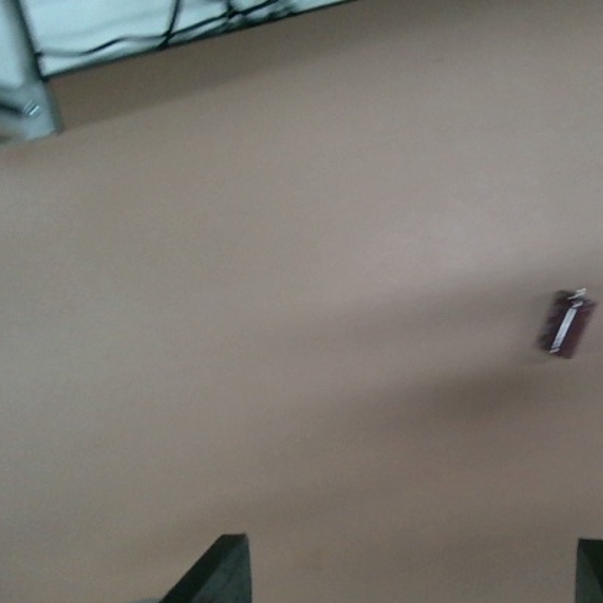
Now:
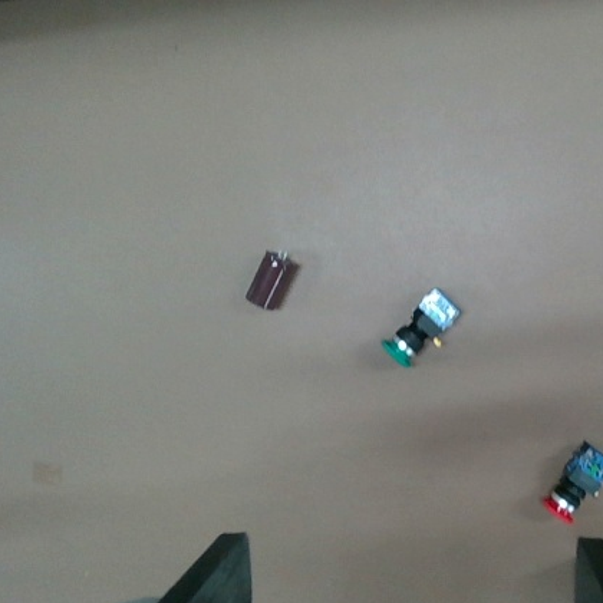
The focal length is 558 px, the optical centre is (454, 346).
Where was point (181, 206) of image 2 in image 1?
[452, 246]
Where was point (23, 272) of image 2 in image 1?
[276, 338]
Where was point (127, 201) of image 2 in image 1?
[388, 247]
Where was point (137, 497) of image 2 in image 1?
[412, 578]
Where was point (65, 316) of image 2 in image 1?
[324, 384]
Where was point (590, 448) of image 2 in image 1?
out of view
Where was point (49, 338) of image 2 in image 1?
[307, 409]
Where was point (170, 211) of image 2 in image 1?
[439, 254]
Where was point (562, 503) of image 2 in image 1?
out of view
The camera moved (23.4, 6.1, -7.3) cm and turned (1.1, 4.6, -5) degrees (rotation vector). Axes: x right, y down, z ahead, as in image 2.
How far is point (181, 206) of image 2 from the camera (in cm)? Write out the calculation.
Match in image 1: (452, 246)
Lens distortion: small
Corrected for the turn = (452, 246) rotated by (-1.1, -4.6, 5) degrees = (415, 255)
Parallax in x = 415 - 181 = 234 px
Pixels from centre = 415 - 454 = -39 px
Depth = (focal length · move right - pixels from centre · move ahead) / parallax = (558 · 23.4 - (-39) · (-7.3)) / 234 = (13057.2 - 284.7) / 234 = 12772.5 / 234 = 54.6 cm
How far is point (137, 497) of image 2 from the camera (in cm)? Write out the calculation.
Match in image 1: (412, 578)
Lens distortion: small
Corrected for the turn = (412, 578) rotated by (-1.1, -4.6, 5) degrees = (345, 587)
Parallax in x = 345 - 137 = 208 px
Pixels from centre = 345 - 454 = -109 px
Depth = (focal length · move right - pixels from centre · move ahead) / parallax = (558 · 23.4 - (-109) · (-7.3)) / 208 = (13057.2 - 795.7) / 208 = 12261.5 / 208 = 58.9 cm
